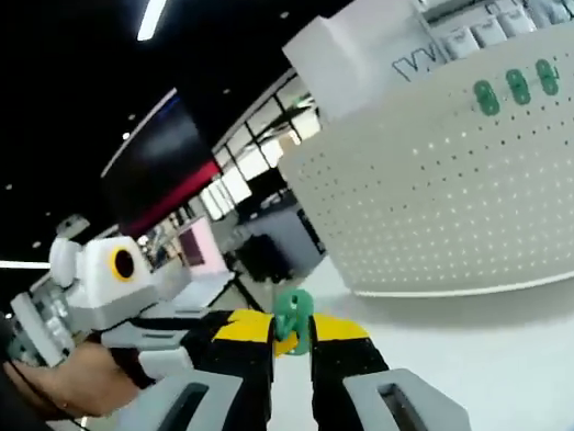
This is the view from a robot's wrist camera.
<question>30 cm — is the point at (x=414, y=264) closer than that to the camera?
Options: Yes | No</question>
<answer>No</answer>
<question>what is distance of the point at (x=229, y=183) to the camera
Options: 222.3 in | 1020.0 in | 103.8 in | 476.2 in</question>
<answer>222.3 in</answer>
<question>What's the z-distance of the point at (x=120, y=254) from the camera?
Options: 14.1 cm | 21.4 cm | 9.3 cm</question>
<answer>14.1 cm</answer>
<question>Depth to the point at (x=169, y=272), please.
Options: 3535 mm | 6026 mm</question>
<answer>3535 mm</answer>
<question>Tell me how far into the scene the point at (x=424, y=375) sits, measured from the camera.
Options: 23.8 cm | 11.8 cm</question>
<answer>23.8 cm</answer>
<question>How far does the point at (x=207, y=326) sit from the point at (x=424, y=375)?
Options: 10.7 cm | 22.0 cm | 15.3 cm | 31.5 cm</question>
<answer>31.5 cm</answer>
